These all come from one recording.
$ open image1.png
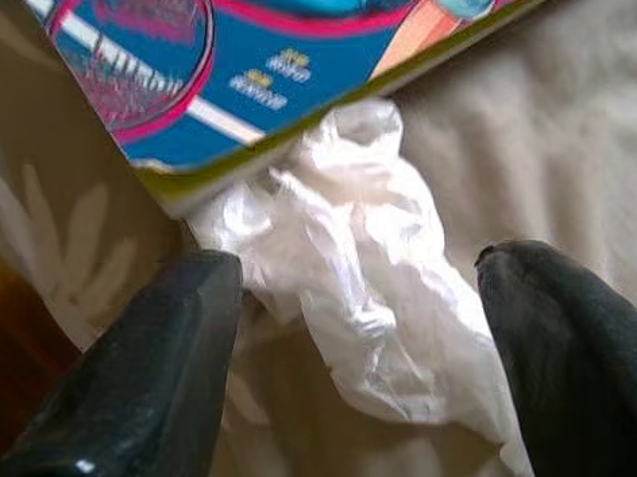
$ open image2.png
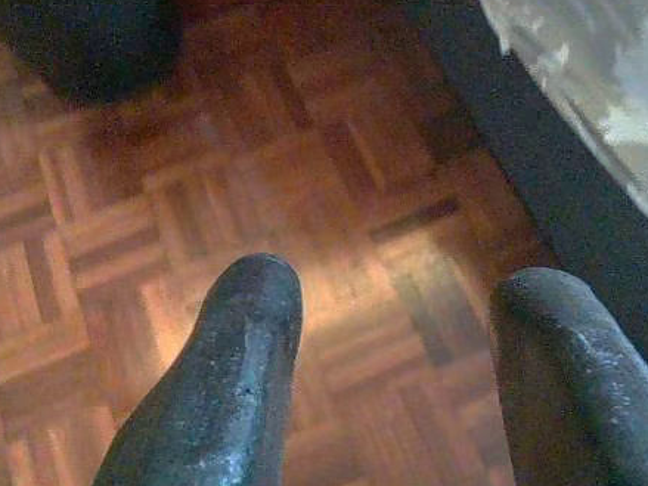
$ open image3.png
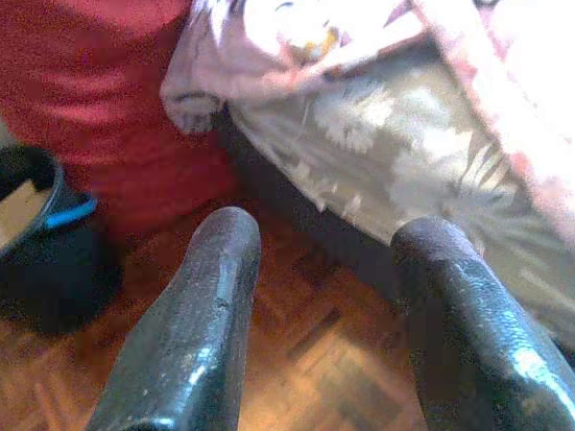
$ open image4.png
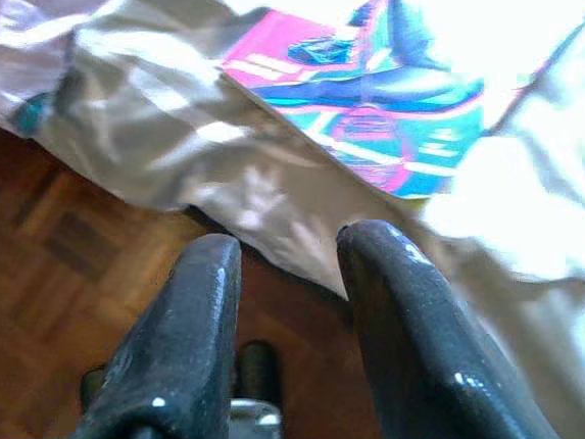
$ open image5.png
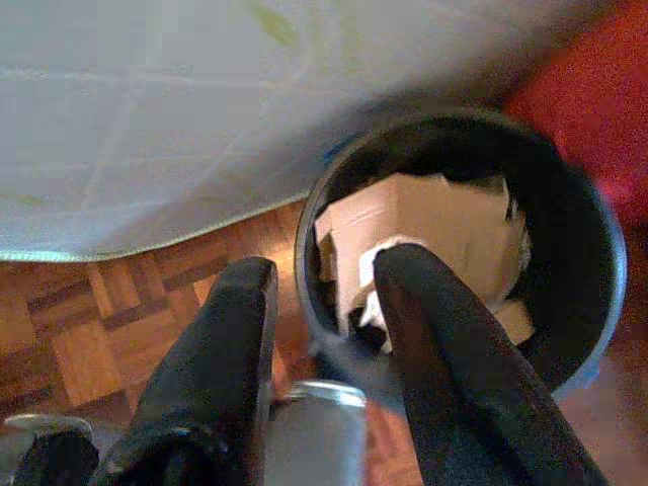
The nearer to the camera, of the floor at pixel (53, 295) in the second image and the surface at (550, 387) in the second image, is the surface at (550, 387) in the second image.
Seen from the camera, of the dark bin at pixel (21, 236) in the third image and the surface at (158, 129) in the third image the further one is the surface at (158, 129) in the third image.
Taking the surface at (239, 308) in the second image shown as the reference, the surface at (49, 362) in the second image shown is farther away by 0.67 m.
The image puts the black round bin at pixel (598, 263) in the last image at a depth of 0.37 m.
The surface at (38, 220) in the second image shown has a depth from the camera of 0.83 m.
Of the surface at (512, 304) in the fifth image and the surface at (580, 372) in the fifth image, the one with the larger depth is the surface at (512, 304) in the fifth image.
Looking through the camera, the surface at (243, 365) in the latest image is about 0.06 m away.
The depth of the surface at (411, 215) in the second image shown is 0.78 m.
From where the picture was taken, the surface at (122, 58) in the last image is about 0.21 m away.
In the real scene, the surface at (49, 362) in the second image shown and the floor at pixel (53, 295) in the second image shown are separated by 0.09 m, point to point.
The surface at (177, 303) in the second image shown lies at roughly 0.76 m from the camera.
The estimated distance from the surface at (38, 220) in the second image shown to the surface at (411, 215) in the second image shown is 0.51 m.
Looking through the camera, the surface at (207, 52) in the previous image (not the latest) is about 0.26 m away.
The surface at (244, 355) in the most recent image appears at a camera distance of 0.06 m.
